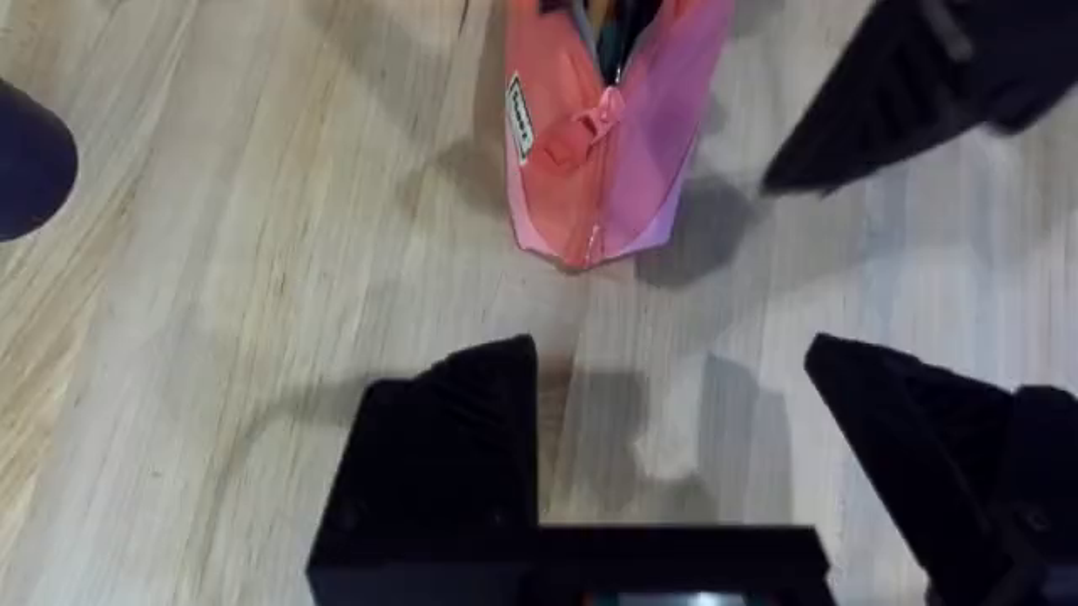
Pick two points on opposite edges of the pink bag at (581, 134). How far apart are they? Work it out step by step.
True span ≈ 8.8 cm
Endpoints: (506, 134), (694, 134)
Span in the image = 694 − 506 = 188 px
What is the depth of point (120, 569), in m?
0.27
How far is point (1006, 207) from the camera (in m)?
0.33
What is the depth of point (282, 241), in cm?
30.2
